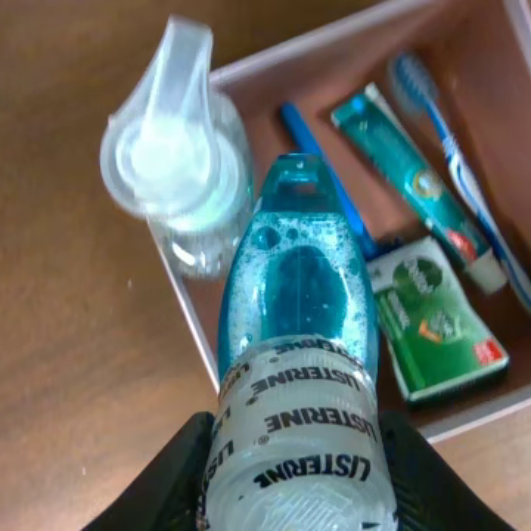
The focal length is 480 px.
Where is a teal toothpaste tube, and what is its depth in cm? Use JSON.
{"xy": [365, 120], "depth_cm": 30.2}
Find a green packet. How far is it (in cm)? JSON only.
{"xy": [446, 348], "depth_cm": 25.4}
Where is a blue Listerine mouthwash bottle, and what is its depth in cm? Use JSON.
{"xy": [295, 478], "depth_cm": 6.9}
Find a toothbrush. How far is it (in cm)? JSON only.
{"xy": [410, 80], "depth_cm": 29.7}
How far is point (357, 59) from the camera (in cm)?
27.9
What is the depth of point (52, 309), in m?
0.316
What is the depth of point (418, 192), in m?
0.300
